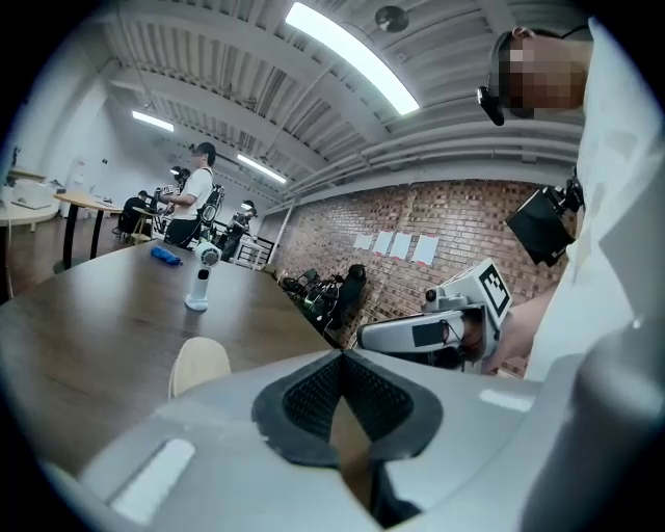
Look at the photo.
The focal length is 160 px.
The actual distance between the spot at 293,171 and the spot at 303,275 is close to 2931 mm.
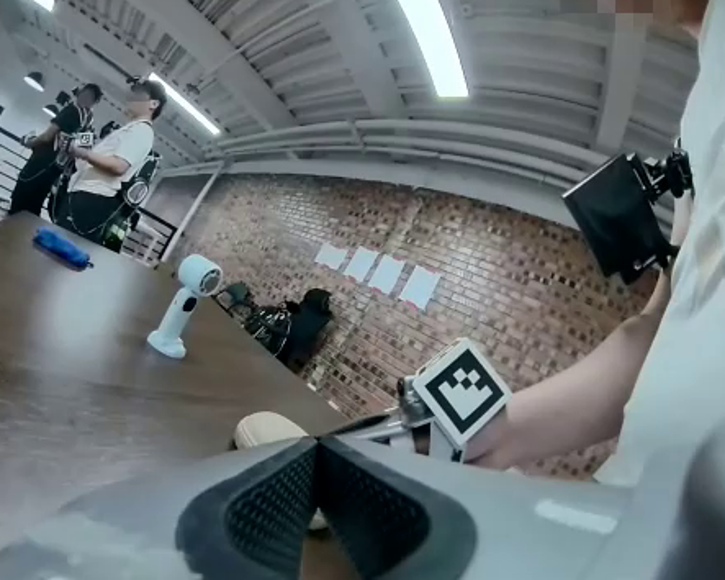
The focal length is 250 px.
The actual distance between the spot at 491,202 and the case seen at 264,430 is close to 2164 mm.
